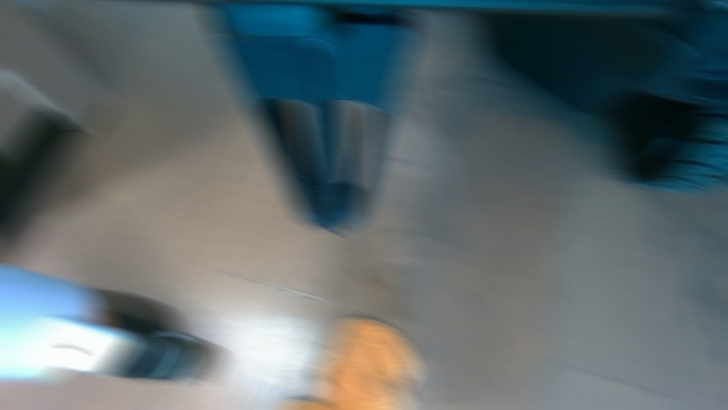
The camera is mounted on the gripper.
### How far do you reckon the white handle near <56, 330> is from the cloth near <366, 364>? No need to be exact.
~24 centimeters

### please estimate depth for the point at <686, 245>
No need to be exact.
~43 centimeters

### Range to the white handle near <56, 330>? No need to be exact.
~26 centimeters

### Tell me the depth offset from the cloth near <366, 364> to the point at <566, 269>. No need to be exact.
~9 centimeters

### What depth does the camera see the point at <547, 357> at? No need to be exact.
~39 centimeters

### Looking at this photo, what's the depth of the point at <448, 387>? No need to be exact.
~37 centimeters

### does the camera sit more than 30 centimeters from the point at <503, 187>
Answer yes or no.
yes

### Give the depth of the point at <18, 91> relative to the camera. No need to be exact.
~39 centimeters

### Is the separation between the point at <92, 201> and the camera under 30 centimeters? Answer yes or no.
no

